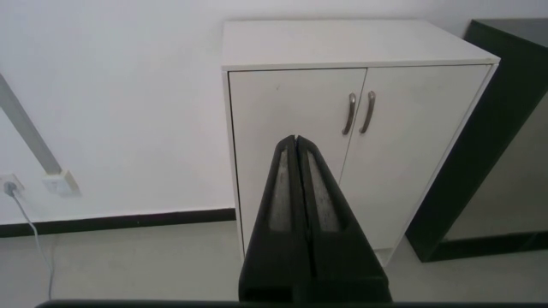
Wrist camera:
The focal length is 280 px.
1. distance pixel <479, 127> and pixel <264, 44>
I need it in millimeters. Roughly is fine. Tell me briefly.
512 mm or so.
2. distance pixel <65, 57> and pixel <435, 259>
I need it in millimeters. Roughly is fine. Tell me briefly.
1094 mm or so.
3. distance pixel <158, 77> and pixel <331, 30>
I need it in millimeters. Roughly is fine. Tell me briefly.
379 mm or so.
